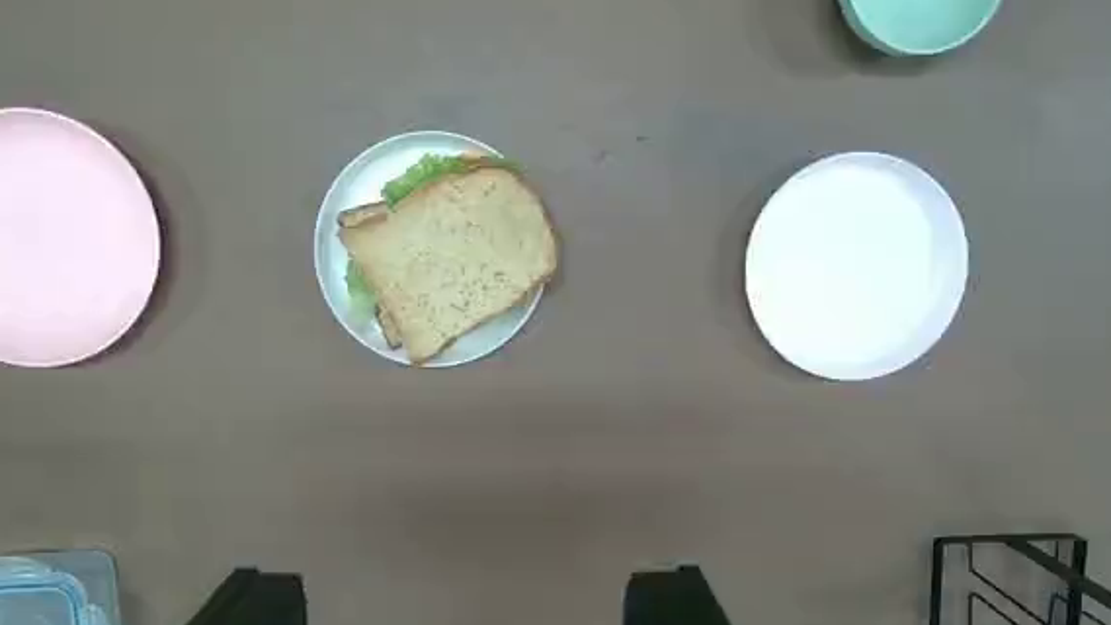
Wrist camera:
Can you tell whether the white plate at <858, 266> is broader than 45 cm?

no

Depth to the sandwich, please.

55.1 cm

How far away from the viewer does the white plate at <858, 266> sit?

62.1 cm

What's the depth to the pink plate at <30, 233>?

59.8 cm

